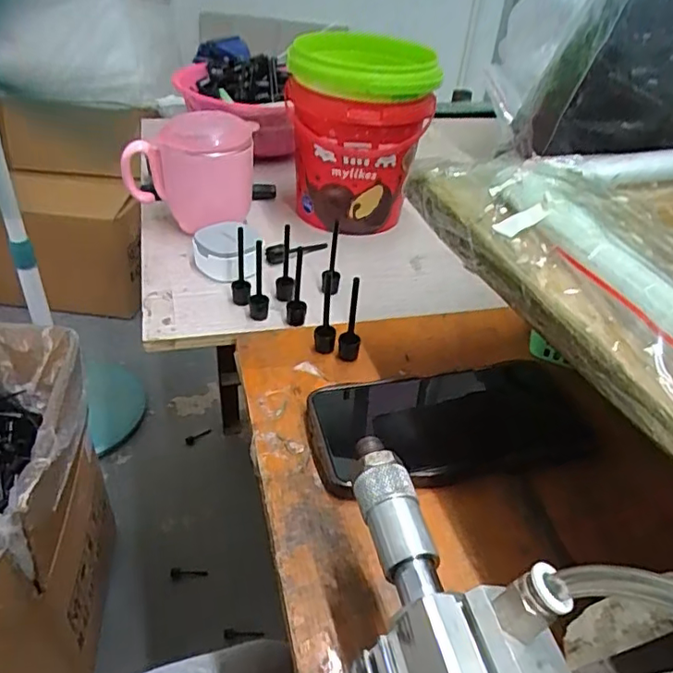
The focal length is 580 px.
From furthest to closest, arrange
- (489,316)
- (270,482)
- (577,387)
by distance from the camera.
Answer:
(489,316), (577,387), (270,482)

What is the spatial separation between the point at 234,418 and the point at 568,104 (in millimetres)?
1020

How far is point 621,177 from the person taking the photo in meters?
0.32

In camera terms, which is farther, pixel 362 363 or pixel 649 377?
pixel 362 363

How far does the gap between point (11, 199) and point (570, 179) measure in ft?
3.02

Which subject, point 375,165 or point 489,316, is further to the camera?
point 375,165

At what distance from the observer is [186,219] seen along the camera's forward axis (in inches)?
23.06

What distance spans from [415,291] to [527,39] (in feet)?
1.32

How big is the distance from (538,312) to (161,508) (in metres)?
1.03

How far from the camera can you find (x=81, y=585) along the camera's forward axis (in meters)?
0.82

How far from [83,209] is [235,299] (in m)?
1.12

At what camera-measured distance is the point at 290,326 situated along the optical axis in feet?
1.42

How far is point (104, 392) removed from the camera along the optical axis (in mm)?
1154

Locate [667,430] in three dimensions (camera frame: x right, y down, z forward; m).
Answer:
(0.106, 0.030, 0.184)

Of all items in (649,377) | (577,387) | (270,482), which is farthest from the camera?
(577,387)

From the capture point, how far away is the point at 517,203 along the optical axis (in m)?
0.29

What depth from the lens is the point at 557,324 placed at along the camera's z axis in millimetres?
234

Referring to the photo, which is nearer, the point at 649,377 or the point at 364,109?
the point at 649,377

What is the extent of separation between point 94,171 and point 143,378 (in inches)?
22.13

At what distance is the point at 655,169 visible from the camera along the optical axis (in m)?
0.33

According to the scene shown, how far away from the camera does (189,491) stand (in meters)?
1.16

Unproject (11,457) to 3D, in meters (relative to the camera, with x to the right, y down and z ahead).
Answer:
(-0.442, 0.164, 0.785)

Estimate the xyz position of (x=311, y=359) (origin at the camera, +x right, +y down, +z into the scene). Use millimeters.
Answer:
(-18, 16, 400)
